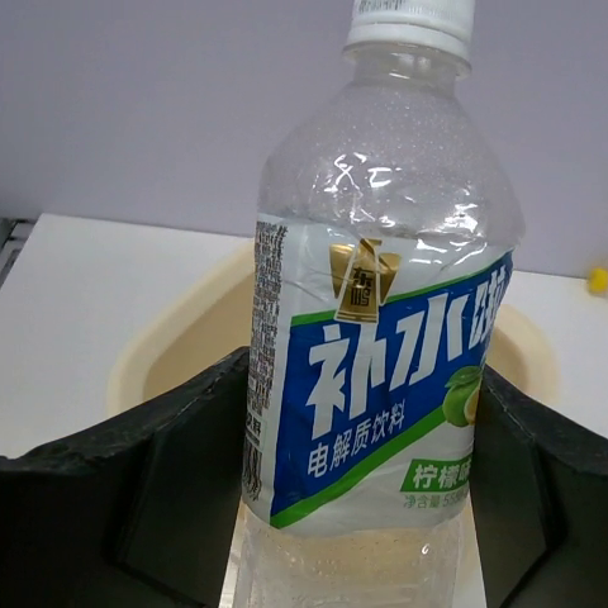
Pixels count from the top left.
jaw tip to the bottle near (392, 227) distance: 2.4 inches.
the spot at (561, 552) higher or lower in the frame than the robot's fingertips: Lower.
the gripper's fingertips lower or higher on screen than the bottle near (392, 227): Lower.
